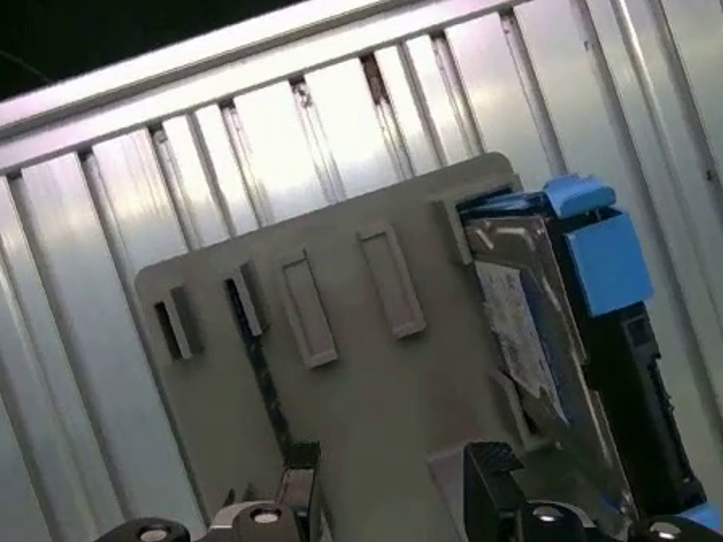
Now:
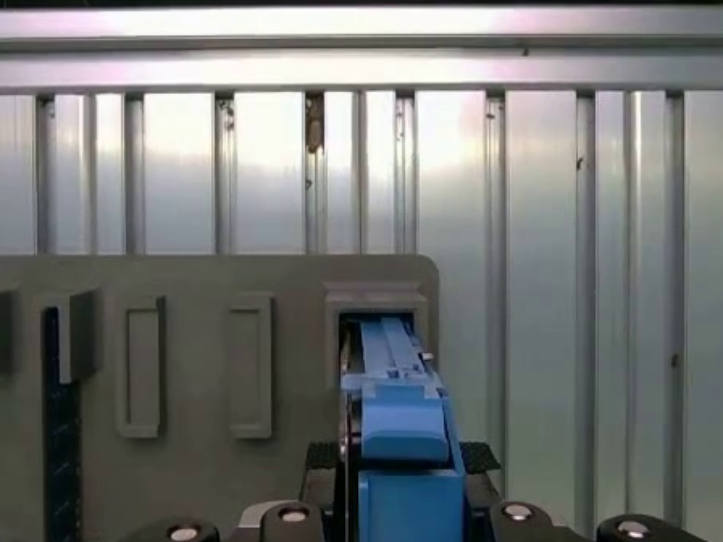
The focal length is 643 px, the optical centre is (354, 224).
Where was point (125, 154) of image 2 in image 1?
[232, 151]
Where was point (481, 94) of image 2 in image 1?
[495, 15]
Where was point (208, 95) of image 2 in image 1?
[285, 83]
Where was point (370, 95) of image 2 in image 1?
[410, 44]
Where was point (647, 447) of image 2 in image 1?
[711, 245]
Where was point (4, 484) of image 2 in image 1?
[225, 441]
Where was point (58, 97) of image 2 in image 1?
[166, 123]
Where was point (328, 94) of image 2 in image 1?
[377, 53]
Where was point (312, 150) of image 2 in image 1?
[377, 102]
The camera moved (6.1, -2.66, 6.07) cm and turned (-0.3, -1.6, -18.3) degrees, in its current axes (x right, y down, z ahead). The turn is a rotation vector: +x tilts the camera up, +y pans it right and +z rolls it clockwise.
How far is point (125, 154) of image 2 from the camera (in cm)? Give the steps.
Same point in image 1: (232, 151)
Lens distortion: small
With the camera's turn undone = (232, 151) rotated by (0.3, 1.6, 18.3) degrees = (280, 116)
Parallax in x = 280 - 125 = 155 px
Pixels from centre = 280 - 354 = -74 px
Depth = (focal length · move right - pixels from centre · move ahead) / parallax = (643 · 6.1 - (-74) · 6.07) / 155 = (3922.3 - (-449.18)) / 155 = 4371.48 / 155 = 28.2 cm
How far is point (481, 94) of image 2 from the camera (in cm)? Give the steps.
Same point in image 1: (495, 15)
Lens distortion: small
With the camera's turn undone = (495, 15) rotated by (0.3, 1.6, 18.3) degrees = (574, 68)
Parallax in x = 574 - 481 = 93 px
Pixels from centre = 574 - 354 = 220 px
Depth = (focal length · move right - pixels from centre · move ahead) / parallax = (643 · 6.1 - 220 · 6.07) / 93 = (3922.3 - 1335.4) / 93 = 2586.9 / 93 = 27.8 cm
